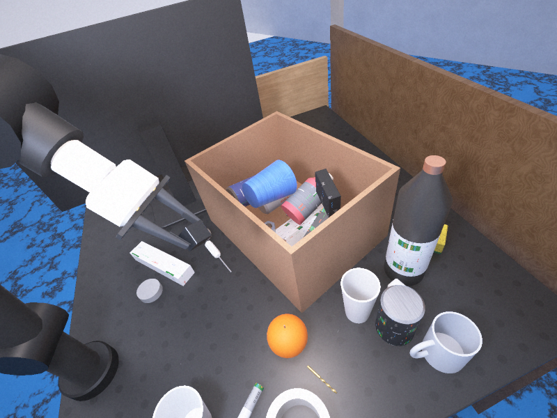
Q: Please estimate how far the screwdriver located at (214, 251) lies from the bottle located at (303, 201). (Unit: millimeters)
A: 271
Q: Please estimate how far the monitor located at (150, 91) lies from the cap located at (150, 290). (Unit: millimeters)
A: 484
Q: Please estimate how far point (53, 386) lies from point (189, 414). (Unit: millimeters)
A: 1290
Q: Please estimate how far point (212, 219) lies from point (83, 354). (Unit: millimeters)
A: 432
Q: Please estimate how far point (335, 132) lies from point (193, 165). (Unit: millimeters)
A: 618
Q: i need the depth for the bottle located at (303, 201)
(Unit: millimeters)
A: 705
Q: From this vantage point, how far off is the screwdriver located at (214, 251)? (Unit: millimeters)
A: 780
